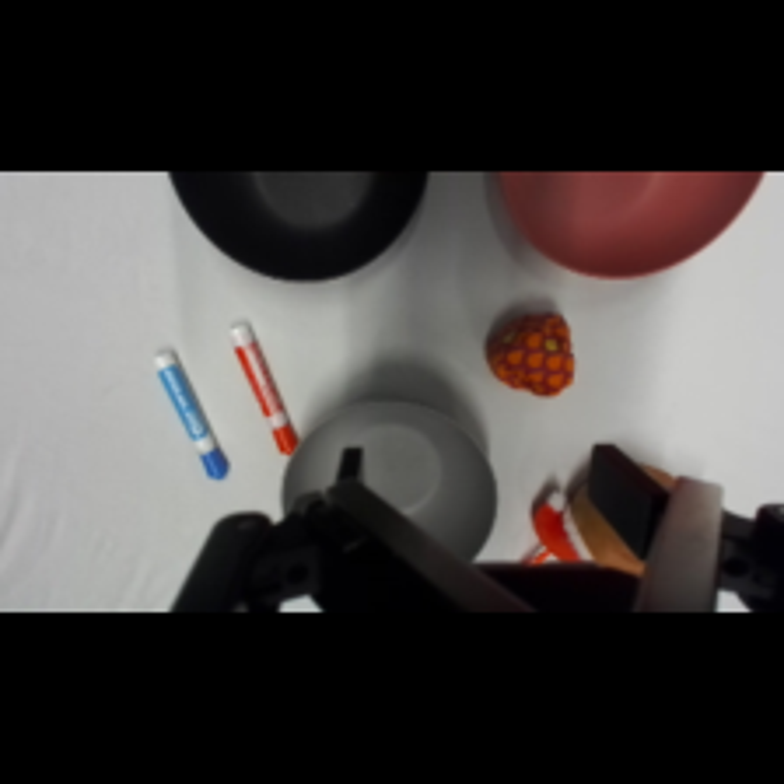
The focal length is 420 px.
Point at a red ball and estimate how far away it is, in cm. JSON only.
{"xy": [530, 351], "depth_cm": 30.8}
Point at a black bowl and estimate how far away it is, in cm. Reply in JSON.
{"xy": [299, 250], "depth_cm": 33.2}
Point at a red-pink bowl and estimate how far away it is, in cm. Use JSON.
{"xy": [621, 215], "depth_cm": 33.1}
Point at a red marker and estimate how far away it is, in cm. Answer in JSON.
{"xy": [264, 390], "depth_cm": 36.4}
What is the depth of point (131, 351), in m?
0.37
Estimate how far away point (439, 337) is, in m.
0.36
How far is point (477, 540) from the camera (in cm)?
34.7
